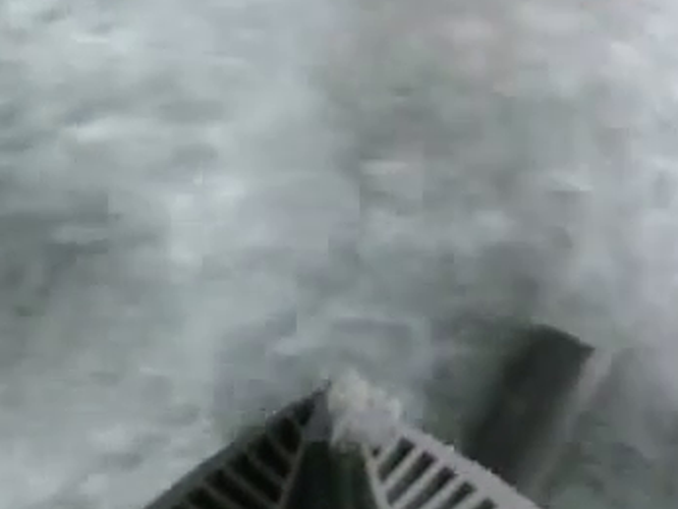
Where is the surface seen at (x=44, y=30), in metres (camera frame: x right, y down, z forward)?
(-0.058, -0.044, 0.182)

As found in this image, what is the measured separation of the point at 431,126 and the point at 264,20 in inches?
1.57

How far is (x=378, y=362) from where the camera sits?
0.178 metres

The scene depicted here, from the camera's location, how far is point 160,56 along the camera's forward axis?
181mm

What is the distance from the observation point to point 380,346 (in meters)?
0.178

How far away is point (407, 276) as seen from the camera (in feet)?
0.587

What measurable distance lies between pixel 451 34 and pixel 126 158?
70 mm

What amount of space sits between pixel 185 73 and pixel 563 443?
10.4cm

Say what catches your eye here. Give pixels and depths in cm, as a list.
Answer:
- black sleeve (533, 390): 16.6 cm

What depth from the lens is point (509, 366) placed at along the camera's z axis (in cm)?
17.8

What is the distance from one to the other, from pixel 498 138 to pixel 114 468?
10.1 cm

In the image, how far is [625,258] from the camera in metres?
0.180

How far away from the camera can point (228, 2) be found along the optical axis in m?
0.182

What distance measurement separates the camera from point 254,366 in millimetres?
178

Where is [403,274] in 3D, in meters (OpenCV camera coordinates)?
(0.013, 0.004, 0.179)
